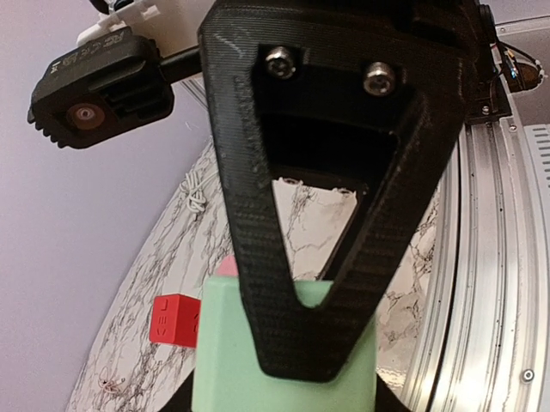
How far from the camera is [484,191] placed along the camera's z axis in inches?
10.10

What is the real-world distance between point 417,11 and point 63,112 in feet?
0.39

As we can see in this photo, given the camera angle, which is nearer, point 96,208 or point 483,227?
point 483,227

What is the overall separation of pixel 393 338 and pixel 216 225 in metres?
0.39

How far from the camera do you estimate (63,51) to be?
0.56 metres

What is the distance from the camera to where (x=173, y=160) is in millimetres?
823

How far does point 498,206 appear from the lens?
23.7cm

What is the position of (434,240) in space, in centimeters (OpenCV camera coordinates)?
(15.6, 2.9, 26.6)

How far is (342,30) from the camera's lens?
5.2 centimetres

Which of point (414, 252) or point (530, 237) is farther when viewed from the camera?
point (414, 252)

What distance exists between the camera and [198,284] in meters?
0.46

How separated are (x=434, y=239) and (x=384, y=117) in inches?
9.73

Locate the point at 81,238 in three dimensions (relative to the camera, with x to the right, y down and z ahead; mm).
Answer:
(-503, 67, 614)

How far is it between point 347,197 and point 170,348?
0.36m

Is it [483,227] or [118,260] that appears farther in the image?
[118,260]

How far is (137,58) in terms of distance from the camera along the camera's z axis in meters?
0.08

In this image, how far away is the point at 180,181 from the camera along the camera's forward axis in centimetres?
83.8
